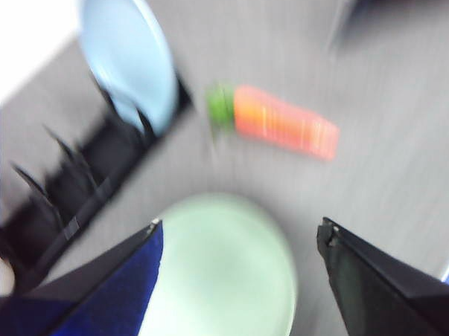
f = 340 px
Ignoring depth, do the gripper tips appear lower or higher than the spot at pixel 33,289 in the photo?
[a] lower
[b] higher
b
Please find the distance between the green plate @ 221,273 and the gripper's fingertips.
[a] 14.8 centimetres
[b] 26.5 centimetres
b
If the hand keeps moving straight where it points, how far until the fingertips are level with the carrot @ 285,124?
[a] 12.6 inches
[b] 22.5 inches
a
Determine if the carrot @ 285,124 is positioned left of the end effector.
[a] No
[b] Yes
a
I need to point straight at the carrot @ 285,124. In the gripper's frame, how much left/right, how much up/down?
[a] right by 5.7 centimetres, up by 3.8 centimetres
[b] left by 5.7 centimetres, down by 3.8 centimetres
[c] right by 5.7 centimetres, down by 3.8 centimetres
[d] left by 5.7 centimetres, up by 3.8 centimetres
c
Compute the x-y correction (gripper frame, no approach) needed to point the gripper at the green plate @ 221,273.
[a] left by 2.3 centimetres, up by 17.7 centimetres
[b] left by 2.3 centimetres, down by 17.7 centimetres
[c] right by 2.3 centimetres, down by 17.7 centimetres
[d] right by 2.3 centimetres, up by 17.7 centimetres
b
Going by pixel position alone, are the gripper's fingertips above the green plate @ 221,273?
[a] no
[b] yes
b
